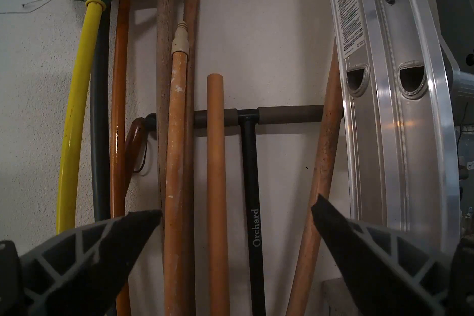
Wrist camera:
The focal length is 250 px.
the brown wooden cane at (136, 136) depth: 46 centimetres.
